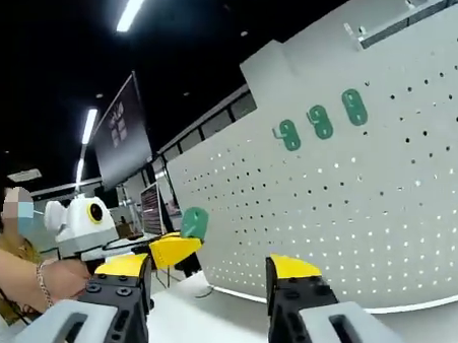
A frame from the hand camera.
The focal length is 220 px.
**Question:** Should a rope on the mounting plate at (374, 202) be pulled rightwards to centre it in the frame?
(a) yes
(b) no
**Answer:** b

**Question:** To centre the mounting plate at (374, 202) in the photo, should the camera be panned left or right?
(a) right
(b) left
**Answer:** a

